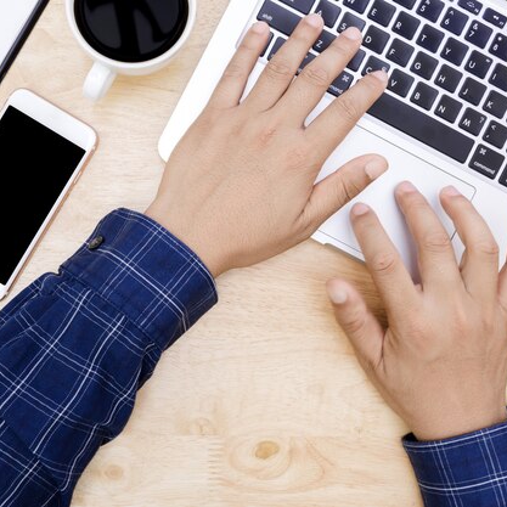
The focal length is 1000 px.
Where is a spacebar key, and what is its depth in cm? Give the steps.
Pixel: (422, 128)
Edges: (375, 103), (469, 152)
Span in pixels = sqrt((469 - 375)^2 + (152 - 103)^2) = 106 px
Actual span: about 6.6 cm
Distance = focal length * actual span / span in pixels = 1000 * 6.6 / 106 = 62.3 cm
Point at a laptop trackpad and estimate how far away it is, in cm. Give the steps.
Pixel: (386, 193)
Edges: (319, 179), (473, 187)
Span in pixels = sqrt((473 - 319)^2 + (187 - 179)^2) = 154 px
Actual span: about 9.7 cm
Distance = focal length * actual span / span in pixels = 1000 * 9.7 / 154 = 63.0 cm
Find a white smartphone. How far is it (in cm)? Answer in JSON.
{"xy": [7, 195], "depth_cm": 63.6}
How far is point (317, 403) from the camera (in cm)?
65.9
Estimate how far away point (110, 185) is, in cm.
64.5
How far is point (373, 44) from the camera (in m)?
0.616
